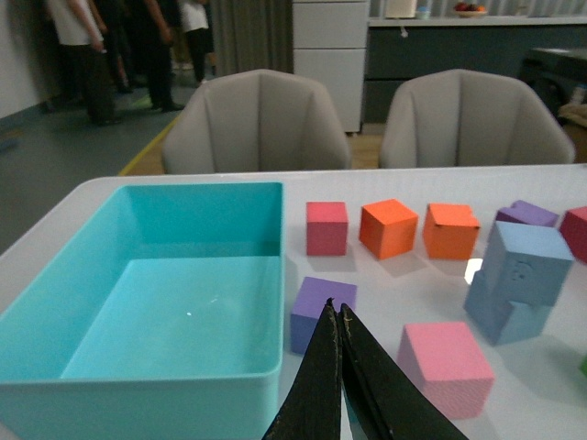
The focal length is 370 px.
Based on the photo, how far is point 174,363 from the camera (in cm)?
38.8

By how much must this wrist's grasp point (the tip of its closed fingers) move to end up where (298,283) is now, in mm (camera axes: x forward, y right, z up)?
(397, -2, -58)

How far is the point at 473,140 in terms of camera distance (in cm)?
98.7

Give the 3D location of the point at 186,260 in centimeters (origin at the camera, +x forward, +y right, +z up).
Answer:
(53.9, -15.7, -5.2)

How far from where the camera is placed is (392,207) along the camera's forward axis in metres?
0.538

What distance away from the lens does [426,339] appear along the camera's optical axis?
0.331m

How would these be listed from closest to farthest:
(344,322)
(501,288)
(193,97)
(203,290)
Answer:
(344,322) < (501,288) < (203,290) < (193,97)

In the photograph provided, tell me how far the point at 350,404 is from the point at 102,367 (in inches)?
15.22

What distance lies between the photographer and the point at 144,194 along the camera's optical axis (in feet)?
1.733

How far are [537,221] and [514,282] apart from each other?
0.641ft

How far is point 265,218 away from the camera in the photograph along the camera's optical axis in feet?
1.796

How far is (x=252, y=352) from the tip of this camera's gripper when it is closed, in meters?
0.324

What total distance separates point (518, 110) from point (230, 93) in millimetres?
753

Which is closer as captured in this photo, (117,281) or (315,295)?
(315,295)

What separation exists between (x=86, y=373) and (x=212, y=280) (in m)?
0.181

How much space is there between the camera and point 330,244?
53.2cm

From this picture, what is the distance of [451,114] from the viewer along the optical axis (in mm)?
975

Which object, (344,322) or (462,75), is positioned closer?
(344,322)

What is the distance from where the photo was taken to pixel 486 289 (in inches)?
15.85

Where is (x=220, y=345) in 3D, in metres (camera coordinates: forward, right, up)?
(0.408, -0.081, -0.134)

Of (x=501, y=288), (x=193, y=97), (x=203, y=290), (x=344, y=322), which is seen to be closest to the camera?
(x=344, y=322)

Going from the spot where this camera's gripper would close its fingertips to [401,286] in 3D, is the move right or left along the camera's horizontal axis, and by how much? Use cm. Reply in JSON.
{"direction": "right", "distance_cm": 13.6}

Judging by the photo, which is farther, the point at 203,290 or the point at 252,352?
the point at 203,290

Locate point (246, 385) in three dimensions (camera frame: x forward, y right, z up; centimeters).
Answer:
(25.8, -3.3, -11.3)

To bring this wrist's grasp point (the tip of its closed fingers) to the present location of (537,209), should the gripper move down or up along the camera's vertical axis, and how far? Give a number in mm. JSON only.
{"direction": "up", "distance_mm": 45}

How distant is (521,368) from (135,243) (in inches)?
20.52
